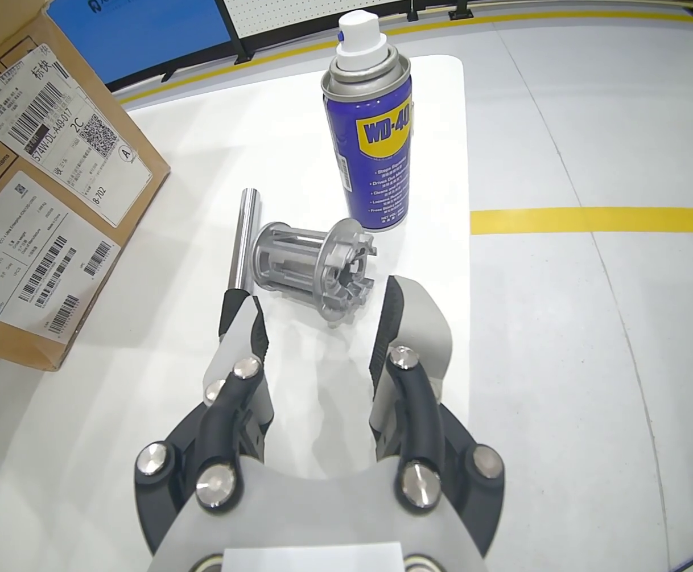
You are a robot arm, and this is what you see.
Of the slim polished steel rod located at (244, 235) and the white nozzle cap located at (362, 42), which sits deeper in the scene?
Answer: The slim polished steel rod is the farther one.
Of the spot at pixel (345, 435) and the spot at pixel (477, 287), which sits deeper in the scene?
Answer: The spot at pixel (477, 287) is the farther one.
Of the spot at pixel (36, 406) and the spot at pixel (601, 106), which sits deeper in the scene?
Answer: The spot at pixel (601, 106) is the farther one.
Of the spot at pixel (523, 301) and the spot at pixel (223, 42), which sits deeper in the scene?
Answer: The spot at pixel (223, 42) is the farther one.
